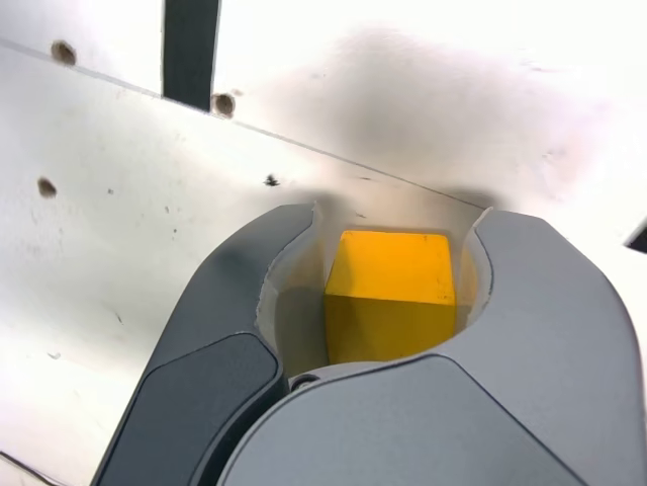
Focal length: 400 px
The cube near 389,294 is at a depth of 123 mm.
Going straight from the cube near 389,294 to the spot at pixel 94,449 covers 333 mm.
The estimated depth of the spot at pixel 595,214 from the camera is 148 mm.
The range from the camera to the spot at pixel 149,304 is 218 mm.
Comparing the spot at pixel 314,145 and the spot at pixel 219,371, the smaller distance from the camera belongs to the spot at pixel 219,371.
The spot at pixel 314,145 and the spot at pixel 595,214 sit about 110 mm from each other.
